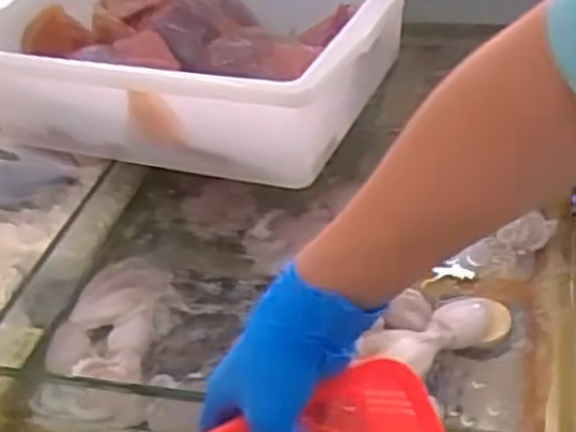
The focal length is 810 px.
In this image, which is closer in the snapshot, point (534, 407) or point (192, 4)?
point (534, 407)

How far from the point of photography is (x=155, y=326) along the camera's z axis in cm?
75.0

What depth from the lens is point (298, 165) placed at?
2.512 feet

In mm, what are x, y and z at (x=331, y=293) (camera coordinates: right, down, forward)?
(23, 42, 431)

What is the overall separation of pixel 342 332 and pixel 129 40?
1.725 feet

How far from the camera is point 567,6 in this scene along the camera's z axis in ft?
1.103

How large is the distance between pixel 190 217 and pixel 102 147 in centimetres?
11.4

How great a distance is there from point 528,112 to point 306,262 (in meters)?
0.138

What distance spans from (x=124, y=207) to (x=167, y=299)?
5.38 inches

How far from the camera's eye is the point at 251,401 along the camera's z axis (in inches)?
17.77

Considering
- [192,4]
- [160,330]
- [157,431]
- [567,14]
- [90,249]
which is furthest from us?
[192,4]

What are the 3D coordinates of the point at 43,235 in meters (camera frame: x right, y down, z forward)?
(-0.246, 0.020, 0.826)

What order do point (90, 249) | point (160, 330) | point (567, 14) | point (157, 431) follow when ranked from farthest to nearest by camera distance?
point (90, 249) > point (160, 330) > point (157, 431) > point (567, 14)

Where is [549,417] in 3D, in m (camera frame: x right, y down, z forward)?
(0.219, 0.169, 0.660)

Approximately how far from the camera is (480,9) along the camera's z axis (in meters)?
1.108

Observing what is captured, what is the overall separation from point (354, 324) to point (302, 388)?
1.85 inches

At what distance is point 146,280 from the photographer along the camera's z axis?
798 millimetres

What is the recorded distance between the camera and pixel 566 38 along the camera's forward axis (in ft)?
1.066

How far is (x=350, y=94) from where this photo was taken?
78.4 centimetres

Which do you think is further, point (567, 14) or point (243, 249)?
point (243, 249)

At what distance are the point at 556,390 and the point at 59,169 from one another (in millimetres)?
552

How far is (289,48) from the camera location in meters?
0.866
